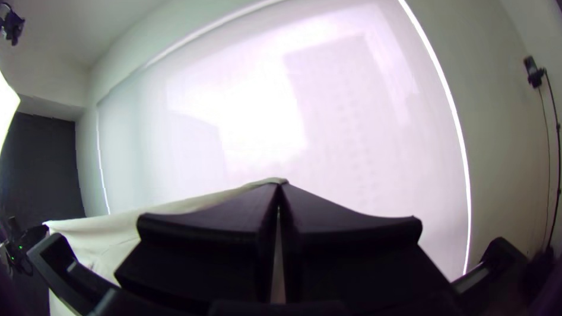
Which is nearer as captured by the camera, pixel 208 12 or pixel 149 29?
pixel 208 12

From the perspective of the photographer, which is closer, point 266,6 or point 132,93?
point 266,6

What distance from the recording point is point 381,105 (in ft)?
2.011

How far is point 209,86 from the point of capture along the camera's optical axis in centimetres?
74.4

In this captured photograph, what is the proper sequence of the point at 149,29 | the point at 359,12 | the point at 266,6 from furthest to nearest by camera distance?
the point at 149,29 → the point at 266,6 → the point at 359,12

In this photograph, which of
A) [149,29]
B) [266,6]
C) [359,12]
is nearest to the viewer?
[359,12]

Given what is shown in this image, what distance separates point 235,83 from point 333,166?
1.528 feet

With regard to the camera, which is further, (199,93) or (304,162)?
(199,93)

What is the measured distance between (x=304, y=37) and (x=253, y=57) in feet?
0.685

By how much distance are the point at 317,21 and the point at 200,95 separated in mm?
556

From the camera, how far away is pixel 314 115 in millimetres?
662

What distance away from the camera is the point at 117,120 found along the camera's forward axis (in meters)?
0.901

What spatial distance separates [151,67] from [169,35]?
19.0 cm

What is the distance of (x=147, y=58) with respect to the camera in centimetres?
82.5

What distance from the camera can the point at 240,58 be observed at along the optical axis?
2.338 feet

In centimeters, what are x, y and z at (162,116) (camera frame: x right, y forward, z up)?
(-53.9, 80.5, 17.6)

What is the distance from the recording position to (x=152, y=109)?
0.822 m

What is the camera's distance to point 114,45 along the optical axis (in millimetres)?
925

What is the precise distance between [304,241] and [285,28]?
2.670 ft

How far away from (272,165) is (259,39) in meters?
0.489

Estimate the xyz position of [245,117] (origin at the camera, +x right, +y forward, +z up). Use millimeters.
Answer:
(-125, 712, 145)

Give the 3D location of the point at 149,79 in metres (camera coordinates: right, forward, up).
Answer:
(-0.682, 0.831, 0.382)

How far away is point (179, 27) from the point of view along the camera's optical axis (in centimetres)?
77.0
